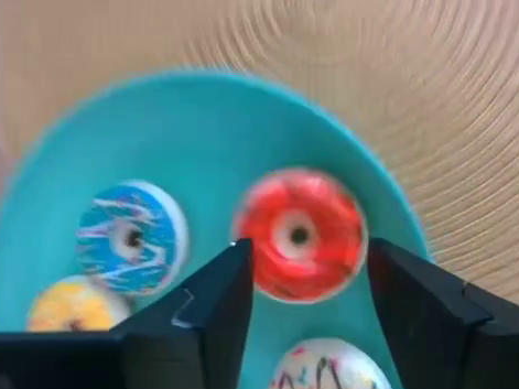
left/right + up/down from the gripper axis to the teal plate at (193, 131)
Left: 1.9 inches and up: 1.1 inches.
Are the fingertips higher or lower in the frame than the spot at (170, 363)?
Higher.
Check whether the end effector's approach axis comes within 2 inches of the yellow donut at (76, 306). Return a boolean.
False
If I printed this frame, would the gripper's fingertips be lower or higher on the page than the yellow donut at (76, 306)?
Higher.
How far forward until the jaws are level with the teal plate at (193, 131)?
2.3 inches.
